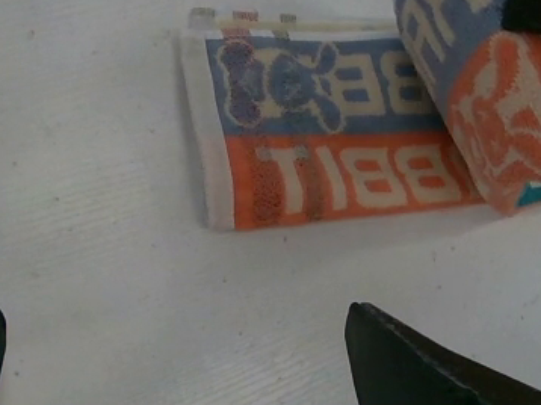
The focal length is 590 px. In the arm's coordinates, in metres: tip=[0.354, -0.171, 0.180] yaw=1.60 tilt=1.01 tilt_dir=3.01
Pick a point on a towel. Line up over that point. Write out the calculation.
Towel: pixel (523, 100)
Going straight down, the gripper lands at: (106, 307)
Gap right in the picture ~ 0.148 m
Gap up in the picture ~ 0.083 m
Picture right, in the arm's axes = (cos(yaw), sin(yaw)) = (cos(1.60), sin(1.60)) = (-0.029, 1.000)
Picture up, in the arm's axes = (-sin(yaw), cos(yaw)) = (-1.000, -0.029)
Move = gap right * picture right + gap up * picture up = 0.148 * (-0.029, 1.000) + 0.083 * (-1.000, -0.029) = (-0.087, 0.146) m
New position = tip + move = (0.354, -0.171) + (-0.087, 0.146) = (0.267, -0.025) m
Length of the move = sqrt((-0.087)**2 + 0.146**2) = 0.170 m
Already lined up (within 0.02 m)? 0.170 >= 0.02, so no
